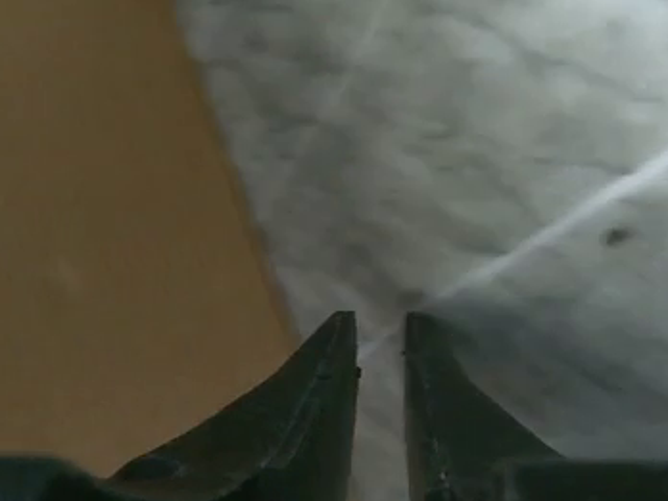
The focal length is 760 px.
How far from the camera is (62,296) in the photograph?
0.148 meters

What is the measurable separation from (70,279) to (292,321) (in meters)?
0.061

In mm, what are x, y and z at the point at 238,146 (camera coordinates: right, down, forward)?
(-21, -23, 172)

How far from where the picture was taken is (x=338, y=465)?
116 millimetres

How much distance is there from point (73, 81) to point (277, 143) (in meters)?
0.040

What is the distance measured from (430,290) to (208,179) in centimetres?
6.0

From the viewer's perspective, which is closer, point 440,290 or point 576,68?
point 576,68

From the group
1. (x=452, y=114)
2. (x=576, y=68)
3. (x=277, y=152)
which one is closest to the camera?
(x=576, y=68)

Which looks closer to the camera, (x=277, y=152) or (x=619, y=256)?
(x=619, y=256)

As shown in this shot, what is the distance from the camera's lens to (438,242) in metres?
0.132

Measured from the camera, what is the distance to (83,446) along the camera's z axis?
150 mm

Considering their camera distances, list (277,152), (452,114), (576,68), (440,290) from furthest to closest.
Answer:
(277,152) → (440,290) → (452,114) → (576,68)

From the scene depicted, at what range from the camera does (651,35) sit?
3.20 inches

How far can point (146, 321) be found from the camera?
160mm

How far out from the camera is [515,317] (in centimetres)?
12.6

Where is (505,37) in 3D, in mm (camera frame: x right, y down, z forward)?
(23, -28, 98)

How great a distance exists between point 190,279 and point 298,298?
0.098ft

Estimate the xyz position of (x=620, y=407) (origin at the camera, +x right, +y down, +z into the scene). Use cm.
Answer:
(4.5, 2.5, 11.6)

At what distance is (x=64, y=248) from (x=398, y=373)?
0.073m

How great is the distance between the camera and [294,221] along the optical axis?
0.169m

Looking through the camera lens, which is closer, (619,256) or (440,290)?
(619,256)

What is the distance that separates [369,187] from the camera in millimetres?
140

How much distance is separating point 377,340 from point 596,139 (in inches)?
3.29
